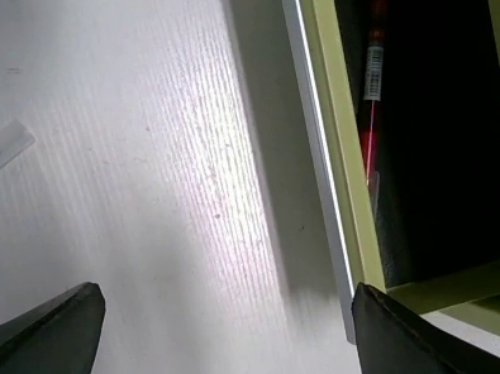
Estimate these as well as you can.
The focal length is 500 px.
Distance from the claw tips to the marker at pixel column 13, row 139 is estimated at 0.186 m.
